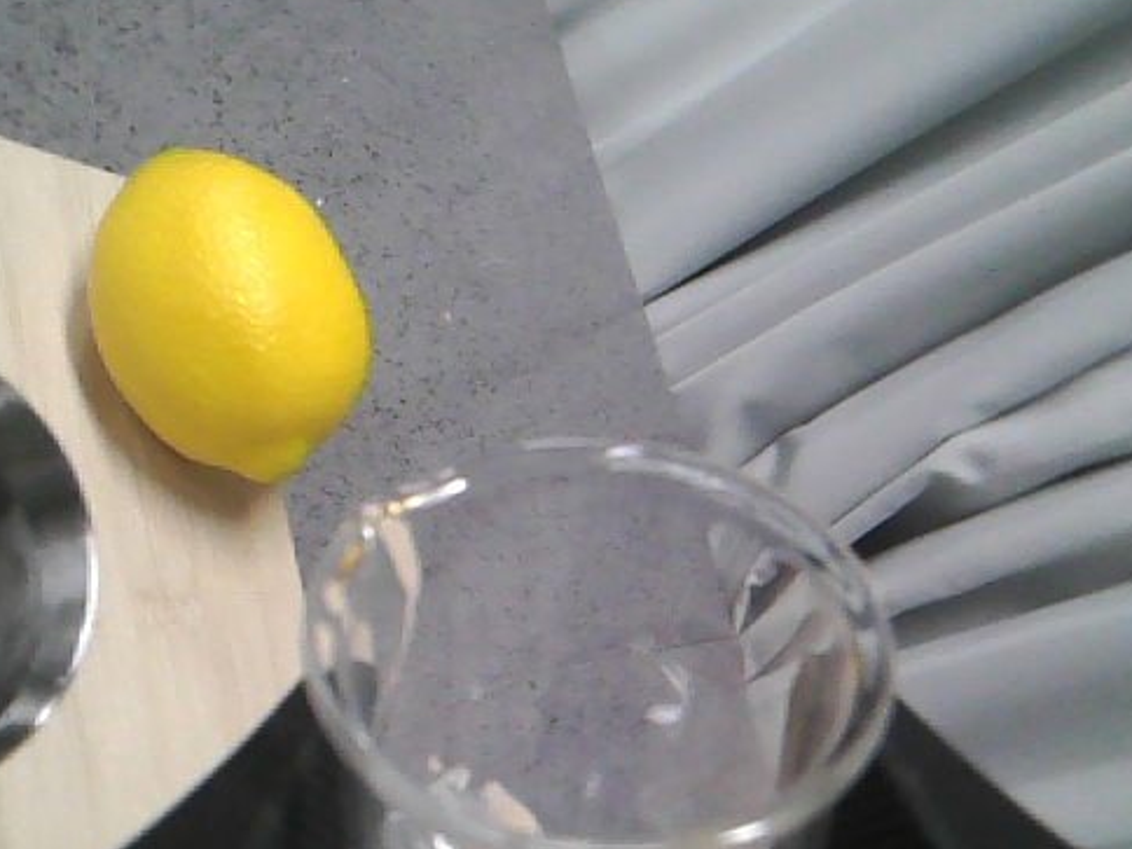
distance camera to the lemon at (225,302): 10.8 in.
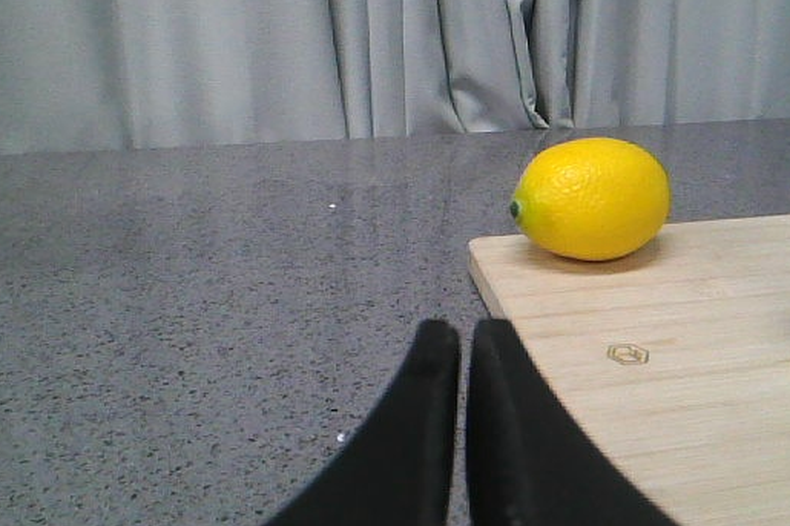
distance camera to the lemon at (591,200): 14.7 in.
